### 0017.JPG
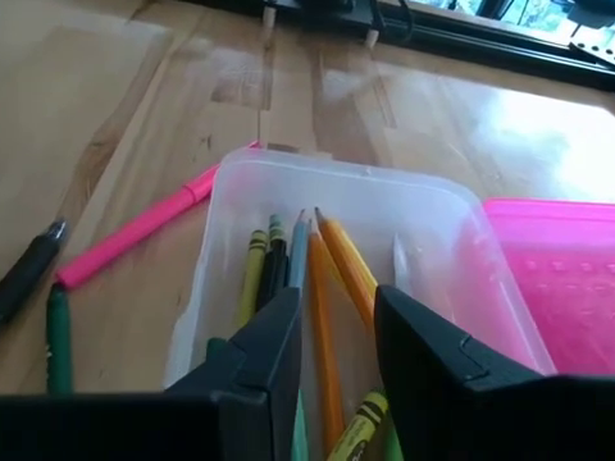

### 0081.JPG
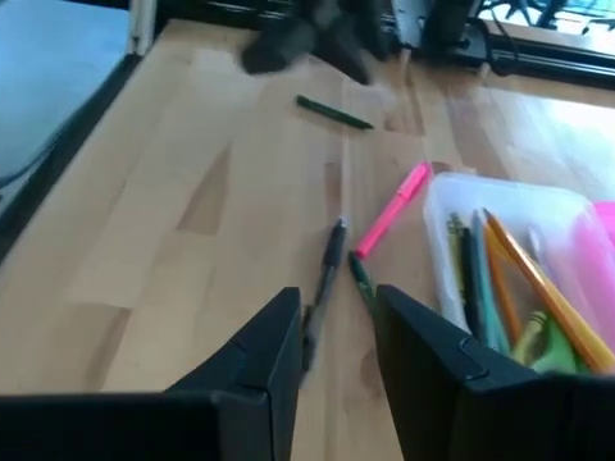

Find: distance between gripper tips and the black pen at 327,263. 193 mm.
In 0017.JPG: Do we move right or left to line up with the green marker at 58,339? Left.
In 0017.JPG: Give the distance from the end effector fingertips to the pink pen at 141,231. 121 mm.
